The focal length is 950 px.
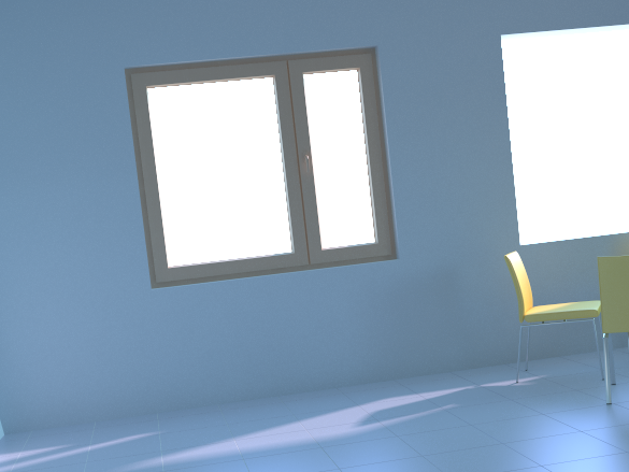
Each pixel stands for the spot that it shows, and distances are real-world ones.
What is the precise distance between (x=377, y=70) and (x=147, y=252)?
1.73m

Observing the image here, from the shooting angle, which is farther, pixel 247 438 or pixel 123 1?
pixel 123 1

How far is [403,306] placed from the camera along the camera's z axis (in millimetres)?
5697

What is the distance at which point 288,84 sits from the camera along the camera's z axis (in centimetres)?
562

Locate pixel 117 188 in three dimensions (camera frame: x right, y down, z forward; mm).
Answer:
(-1112, -266, 5388)

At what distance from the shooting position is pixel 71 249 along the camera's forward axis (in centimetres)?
534

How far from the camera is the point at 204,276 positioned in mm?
5536

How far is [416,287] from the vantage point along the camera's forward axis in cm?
571

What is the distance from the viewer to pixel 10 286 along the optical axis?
5.29m

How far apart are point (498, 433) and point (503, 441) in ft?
0.45

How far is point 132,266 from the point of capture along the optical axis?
541cm

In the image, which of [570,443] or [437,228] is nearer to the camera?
[570,443]

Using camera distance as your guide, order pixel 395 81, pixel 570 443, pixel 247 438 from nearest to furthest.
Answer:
pixel 570 443
pixel 247 438
pixel 395 81

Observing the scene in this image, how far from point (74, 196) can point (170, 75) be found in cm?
88

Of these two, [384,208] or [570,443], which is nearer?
[570,443]

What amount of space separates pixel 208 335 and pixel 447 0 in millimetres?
2428

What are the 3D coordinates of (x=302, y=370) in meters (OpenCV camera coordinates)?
(-0.07, 0.79, 5.59)

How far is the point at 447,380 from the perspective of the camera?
18.1 ft

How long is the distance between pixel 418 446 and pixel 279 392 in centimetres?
163

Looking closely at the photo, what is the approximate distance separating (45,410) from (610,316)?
3.08m

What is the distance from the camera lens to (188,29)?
215 inches

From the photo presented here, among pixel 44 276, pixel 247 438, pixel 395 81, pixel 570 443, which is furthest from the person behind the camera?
pixel 395 81

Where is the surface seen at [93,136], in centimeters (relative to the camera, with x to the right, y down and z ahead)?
(-124, -56, 536)
